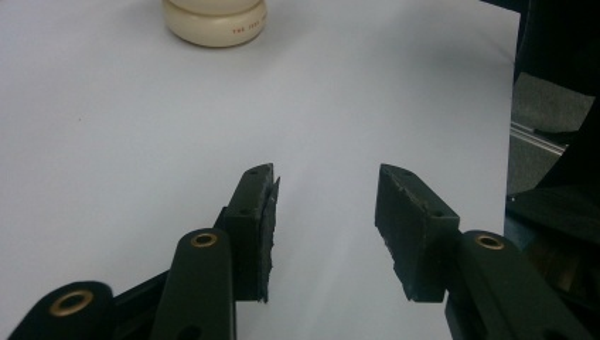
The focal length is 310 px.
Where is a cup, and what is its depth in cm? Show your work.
Location: (214, 21)
Edge pixels: (166, 24), (263, 24)
Span in the image = 263 - 166 = 97 px
Actual span: about 9.2 cm
Depth = focal length * actual span / span in the image = 310 * 9.2 / 97 = 29.4 cm
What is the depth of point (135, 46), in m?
0.28
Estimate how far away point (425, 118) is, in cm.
27.6
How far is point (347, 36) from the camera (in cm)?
33.7
